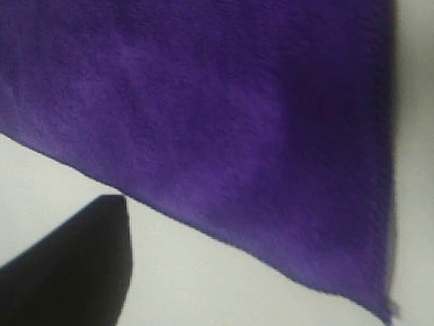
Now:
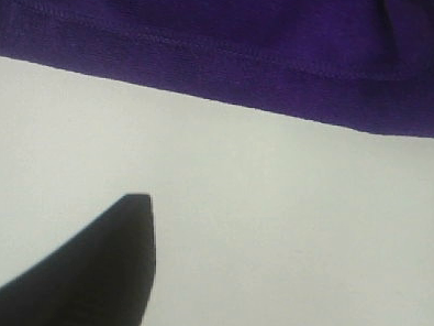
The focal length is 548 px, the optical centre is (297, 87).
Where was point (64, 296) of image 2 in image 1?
on the gripper
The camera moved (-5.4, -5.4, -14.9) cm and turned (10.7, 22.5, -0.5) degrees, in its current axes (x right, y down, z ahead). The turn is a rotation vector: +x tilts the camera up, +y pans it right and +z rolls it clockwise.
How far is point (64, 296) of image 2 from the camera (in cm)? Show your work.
Same point in image 1: it moves with the camera, so can't triangulate
Depth ≈ 7.8 cm
